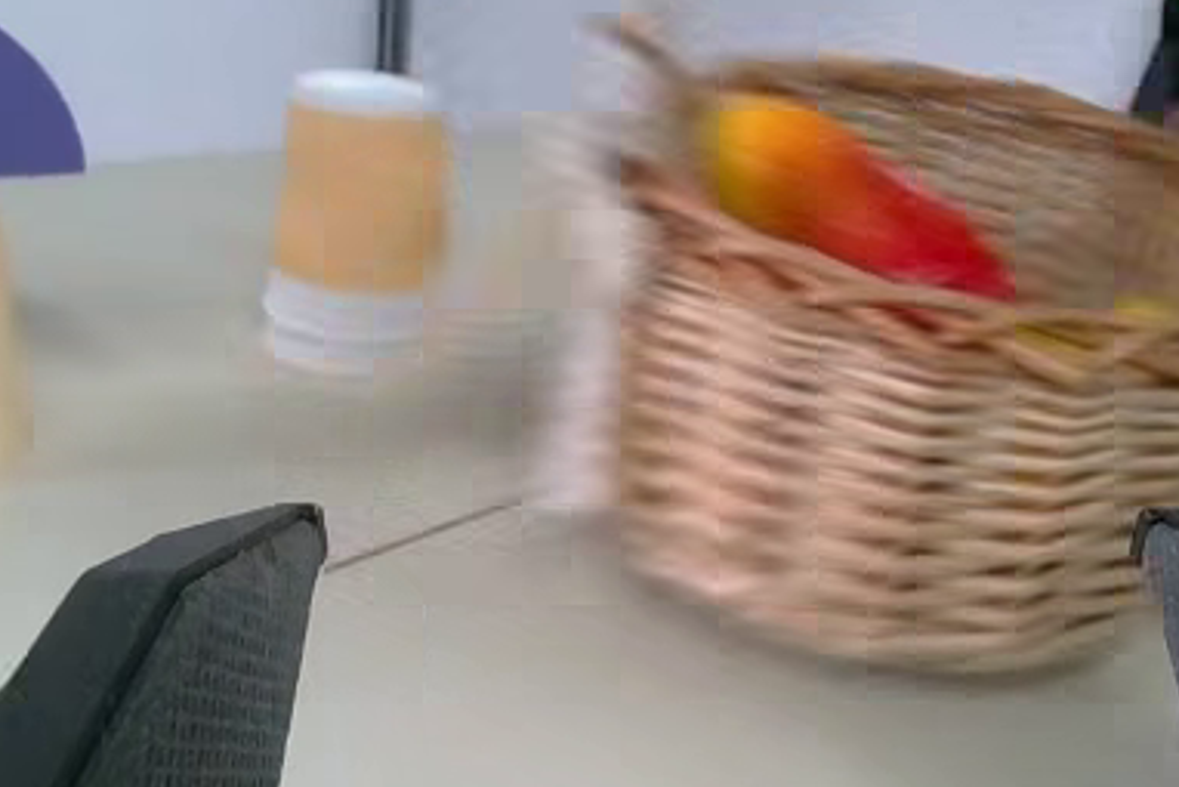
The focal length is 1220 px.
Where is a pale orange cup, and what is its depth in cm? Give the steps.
Location: (362, 202)
Edge pixels: (341, 369), (379, 75)
Apparent size = √((379 - 341)² + (369 - 75)²) = 296 px
Actual size ≈ 10.4 cm
Distance from the camera = focal length · actual size / apparent size = 1220 · 10.4 / 296 = 42.9 cm
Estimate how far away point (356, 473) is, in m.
0.370
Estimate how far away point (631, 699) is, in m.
0.283
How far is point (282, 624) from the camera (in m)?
0.094
